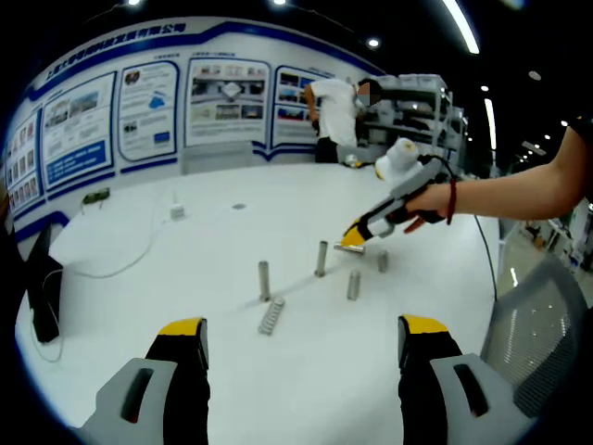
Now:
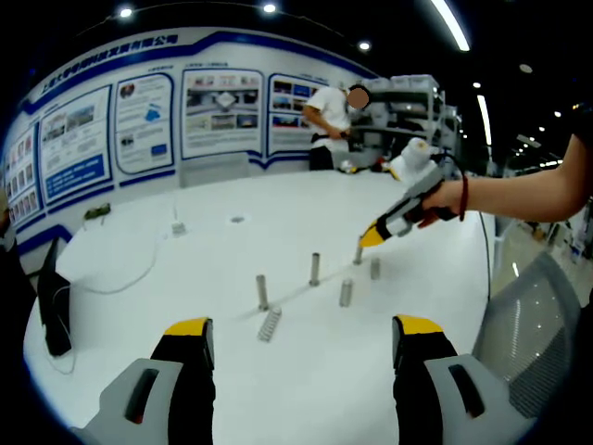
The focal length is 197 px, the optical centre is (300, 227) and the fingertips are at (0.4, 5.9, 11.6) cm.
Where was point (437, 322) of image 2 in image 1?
[443, 321]
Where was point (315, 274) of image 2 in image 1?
[321, 264]
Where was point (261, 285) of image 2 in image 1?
[264, 273]
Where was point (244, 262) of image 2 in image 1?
[243, 249]
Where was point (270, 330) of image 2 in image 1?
[272, 323]
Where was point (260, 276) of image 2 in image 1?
[263, 263]
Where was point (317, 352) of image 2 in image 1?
[322, 348]
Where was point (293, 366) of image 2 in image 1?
[296, 363]
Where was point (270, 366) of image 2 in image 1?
[271, 363]
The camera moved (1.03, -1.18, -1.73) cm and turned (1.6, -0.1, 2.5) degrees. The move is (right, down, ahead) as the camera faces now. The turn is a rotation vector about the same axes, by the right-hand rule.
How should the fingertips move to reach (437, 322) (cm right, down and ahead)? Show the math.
In image 1: (443, 321)
Lens distortion: too large to triangulate
Depth ≈ 21.9 cm
Right of the camera ≈ 20.8 cm
Down from the camera ≈ 14.4 cm
From the fingertips = (right, down, depth) - fingertips = (20.8, 14.4, 21.9) - (0.4, 5.9, 11.6) = (20.4, 8.5, 10.3) cm
Would the fingertips close on that exact spot? no
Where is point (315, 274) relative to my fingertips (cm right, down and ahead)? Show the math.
In image 1: (321, 264)
Lens distortion: small
With the camera's turn undone = (321, 264) rotated by (-1.6, 0.1, -2.5) degrees = (323, 269)
Parallax in x = 323 - 315 = 8 px, too small to triangulate
Depth ≈ 30.3 cm
Right of the camera ≈ 2.4 cm
Down from the camera ≈ 7.5 cm
From the fingertips = (right, down, depth) - fingertips = (2.4, 7.5, 30.3) - (0.4, 5.9, 11.6) = (2.0, 1.6, 18.7) cm
Would the fingertips close on that exact spot? no
